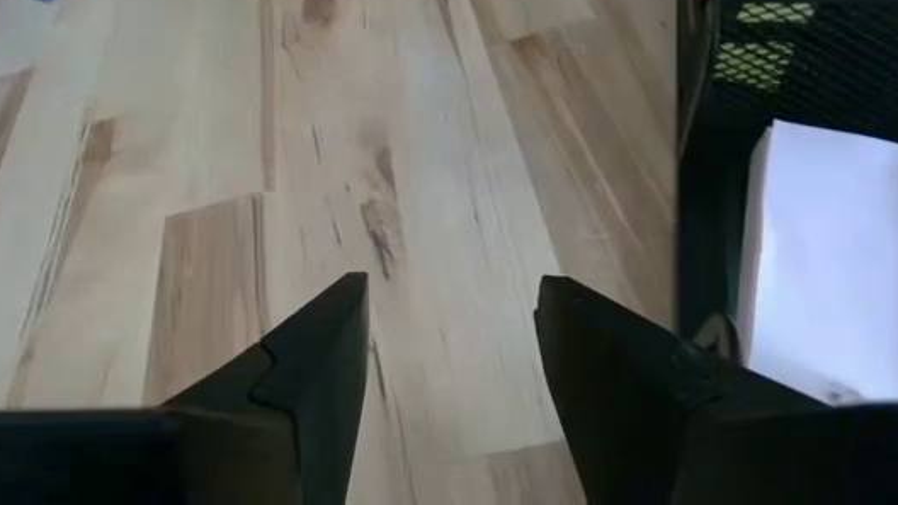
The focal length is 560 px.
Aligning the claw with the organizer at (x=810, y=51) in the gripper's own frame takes 0.089 m to the right and 0.042 m up.
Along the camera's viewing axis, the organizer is 0.136 m out.
